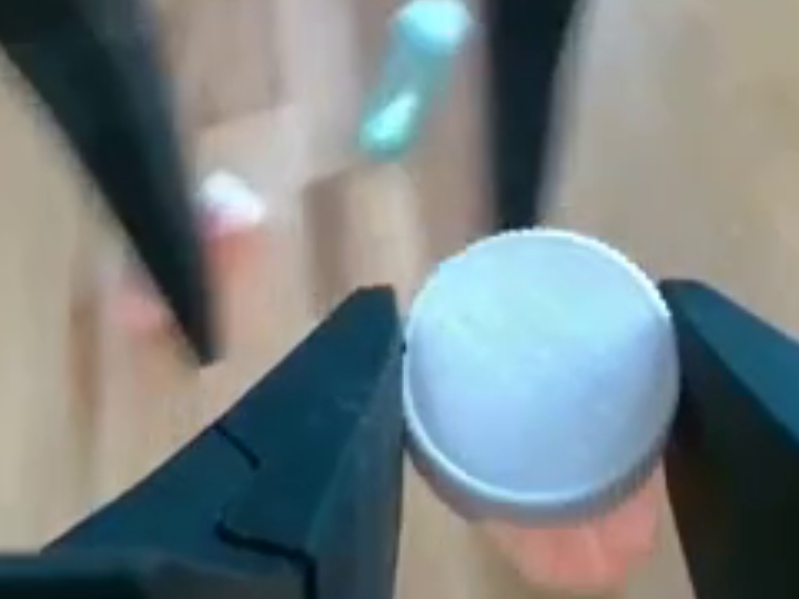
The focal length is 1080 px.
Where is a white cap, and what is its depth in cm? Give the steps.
Pixel: (540, 357)
Endpoints: (540, 231), (540, 520)
Span in pixels = 520 - 231 = 289 px
Actual span ≈ 2.5 cm
Distance = focal length · actual span / span in pixels = 1080 · 2.5 / 289 = 9.3 cm
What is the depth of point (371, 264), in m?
0.423
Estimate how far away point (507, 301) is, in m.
0.095
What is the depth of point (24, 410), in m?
0.425
